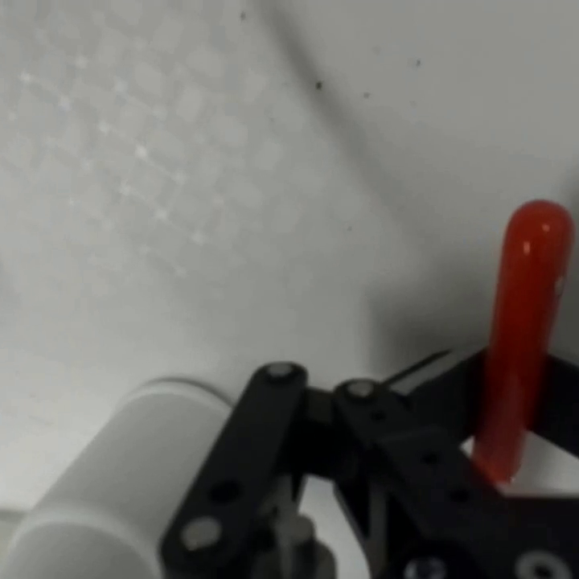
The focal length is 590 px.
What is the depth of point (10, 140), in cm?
15.9
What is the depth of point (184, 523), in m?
0.086
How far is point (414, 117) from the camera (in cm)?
14.5
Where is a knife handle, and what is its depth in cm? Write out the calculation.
Location: (531, 281)
Opposite edges: (490, 336), (547, 347)
Span in the image = √((547 - 490)² + (347 - 336)²) = 58 px
Actual span ≈ 1.4 cm
Distance from the camera = focal length × actual span / span in the image = 590 × 1.4 / 58 = 14.2 cm
